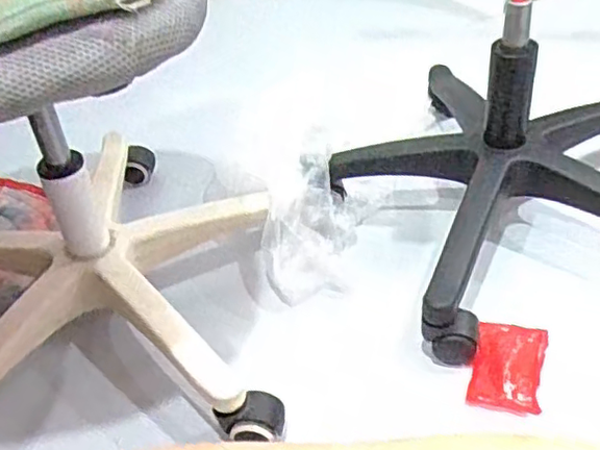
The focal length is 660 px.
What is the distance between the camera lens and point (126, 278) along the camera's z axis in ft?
2.329

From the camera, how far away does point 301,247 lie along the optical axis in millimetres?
801

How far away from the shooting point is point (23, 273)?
0.837 meters

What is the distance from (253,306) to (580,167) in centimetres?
41.1

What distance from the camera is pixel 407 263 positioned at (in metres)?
0.841

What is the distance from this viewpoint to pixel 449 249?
71.4cm

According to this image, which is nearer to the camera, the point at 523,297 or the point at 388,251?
the point at 523,297

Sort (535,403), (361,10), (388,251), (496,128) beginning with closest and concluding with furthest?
(535,403) → (496,128) → (388,251) → (361,10)

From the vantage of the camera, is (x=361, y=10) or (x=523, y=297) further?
(x=361, y=10)

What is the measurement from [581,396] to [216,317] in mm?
400

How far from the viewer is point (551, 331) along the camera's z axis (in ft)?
2.382

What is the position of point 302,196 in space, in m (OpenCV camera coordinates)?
(0.003, -0.036, 0.822)

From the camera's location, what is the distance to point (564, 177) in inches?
30.14

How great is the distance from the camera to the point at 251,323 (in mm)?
782

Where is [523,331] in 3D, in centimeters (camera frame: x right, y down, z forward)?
(23.9, 11.4, 71.9)

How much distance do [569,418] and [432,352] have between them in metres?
0.148

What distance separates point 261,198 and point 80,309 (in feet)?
0.828

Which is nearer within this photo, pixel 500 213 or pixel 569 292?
pixel 569 292

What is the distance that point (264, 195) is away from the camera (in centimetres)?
81.6

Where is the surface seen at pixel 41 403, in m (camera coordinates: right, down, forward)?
(-0.290, 0.200, 0.729)

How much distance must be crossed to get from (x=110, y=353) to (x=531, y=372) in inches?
18.68

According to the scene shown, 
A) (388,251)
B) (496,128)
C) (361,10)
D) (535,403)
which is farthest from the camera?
(361,10)

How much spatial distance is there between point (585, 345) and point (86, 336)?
0.548 m
